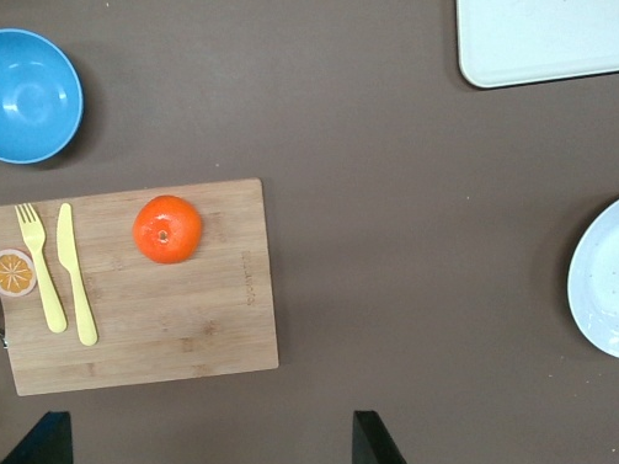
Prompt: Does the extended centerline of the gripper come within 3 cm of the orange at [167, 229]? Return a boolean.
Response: false

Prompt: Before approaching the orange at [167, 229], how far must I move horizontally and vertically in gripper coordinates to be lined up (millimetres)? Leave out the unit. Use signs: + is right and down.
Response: [-71, -45]

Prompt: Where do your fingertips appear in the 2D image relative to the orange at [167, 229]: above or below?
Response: below

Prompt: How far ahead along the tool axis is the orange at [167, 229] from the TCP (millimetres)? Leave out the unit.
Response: 346

